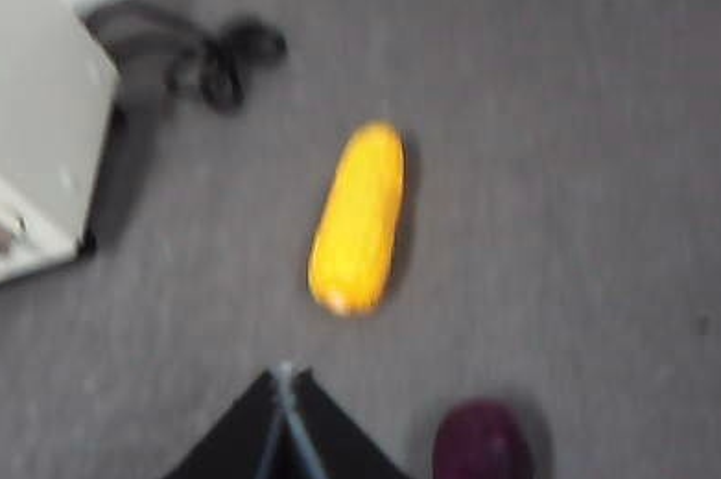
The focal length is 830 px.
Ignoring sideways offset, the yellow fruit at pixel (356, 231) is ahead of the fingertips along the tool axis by 31.9 cm.
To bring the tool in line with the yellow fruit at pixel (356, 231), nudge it right.
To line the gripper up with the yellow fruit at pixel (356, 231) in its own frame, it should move 3.8 cm right and 9.7 cm down.
